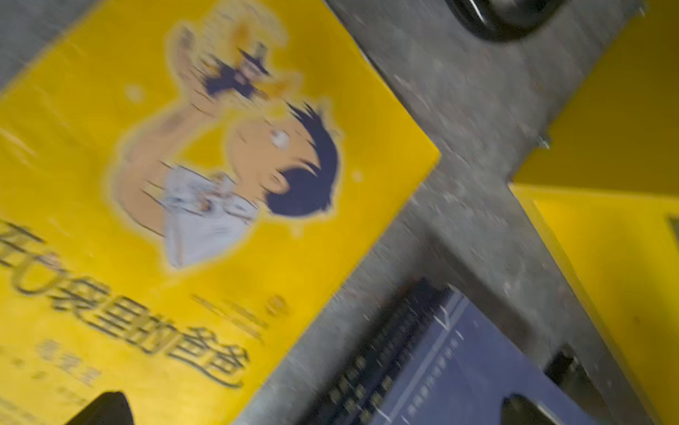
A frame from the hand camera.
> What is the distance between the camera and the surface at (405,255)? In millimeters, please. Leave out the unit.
225
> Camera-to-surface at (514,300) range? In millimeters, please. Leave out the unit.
272
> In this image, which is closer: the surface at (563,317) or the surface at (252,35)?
surface at (252,35)
